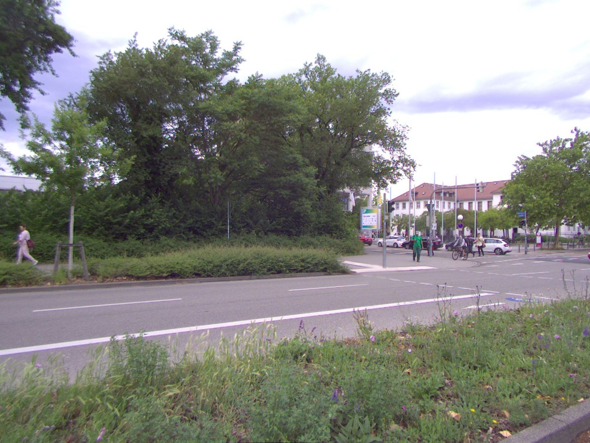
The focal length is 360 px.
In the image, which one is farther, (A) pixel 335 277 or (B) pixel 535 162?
(B) pixel 535 162

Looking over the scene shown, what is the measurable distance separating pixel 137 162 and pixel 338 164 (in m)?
18.5

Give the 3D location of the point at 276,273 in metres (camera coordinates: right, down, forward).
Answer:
(-0.71, 1.87, 13.49)

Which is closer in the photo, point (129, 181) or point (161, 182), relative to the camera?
point (129, 181)

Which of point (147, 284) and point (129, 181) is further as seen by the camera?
point (129, 181)

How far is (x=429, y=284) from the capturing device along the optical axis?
10.9 metres

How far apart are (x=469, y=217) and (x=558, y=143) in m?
21.9

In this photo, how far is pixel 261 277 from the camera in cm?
1258

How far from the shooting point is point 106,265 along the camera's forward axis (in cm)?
1113

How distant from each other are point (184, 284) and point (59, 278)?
3.45m

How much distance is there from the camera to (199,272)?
481 inches

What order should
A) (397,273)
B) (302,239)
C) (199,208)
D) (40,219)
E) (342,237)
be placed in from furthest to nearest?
1. (342,237)
2. (302,239)
3. (199,208)
4. (40,219)
5. (397,273)

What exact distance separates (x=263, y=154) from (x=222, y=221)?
8243 millimetres

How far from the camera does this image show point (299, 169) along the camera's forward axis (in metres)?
25.2

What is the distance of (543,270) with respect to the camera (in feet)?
53.5

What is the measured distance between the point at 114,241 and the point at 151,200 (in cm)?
287

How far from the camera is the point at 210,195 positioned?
23.7 meters

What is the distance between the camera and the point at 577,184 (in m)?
37.0

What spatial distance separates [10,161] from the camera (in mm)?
9651

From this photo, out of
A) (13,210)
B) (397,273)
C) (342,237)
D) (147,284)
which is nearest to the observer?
(147,284)

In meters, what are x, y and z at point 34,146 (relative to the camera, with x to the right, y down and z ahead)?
(-7.53, -2.09, 10.21)

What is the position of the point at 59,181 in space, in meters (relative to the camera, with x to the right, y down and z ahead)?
(-6.98, -1.12, 10.48)

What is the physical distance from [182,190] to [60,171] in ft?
48.5
